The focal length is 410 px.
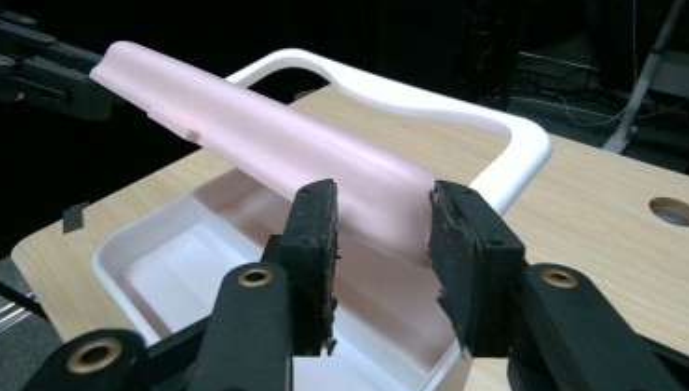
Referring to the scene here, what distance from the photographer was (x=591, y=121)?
177.9cm

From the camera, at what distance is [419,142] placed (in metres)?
0.58

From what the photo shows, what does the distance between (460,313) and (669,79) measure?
5.901 ft

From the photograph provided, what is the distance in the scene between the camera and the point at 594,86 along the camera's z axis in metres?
1.97

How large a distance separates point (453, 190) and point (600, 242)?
399mm

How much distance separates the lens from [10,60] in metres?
0.22

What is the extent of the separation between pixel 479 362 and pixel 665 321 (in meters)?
0.17

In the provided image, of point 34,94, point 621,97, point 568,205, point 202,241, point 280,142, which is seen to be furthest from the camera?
point 621,97

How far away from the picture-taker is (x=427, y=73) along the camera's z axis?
1.72 metres

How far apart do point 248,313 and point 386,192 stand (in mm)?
78

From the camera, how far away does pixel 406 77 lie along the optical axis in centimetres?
175.8

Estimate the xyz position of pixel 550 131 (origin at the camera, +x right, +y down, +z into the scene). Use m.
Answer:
(0.895, -0.280, 1.739)

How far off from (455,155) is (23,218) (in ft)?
3.80

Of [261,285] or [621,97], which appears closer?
[261,285]

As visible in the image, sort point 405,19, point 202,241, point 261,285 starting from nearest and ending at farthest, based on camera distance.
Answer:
1. point 261,285
2. point 202,241
3. point 405,19

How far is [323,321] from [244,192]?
27.0 centimetres

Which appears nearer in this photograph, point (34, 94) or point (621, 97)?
point (34, 94)

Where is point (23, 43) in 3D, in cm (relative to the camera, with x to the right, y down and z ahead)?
(-19.0, -9.0, 23.8)

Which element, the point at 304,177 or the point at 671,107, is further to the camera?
the point at 671,107

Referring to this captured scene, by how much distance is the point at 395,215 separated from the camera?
12.8 cm

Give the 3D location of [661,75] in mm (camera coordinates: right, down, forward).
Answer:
(1139, -431, 1419)

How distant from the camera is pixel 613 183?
487mm

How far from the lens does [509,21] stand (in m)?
1.88
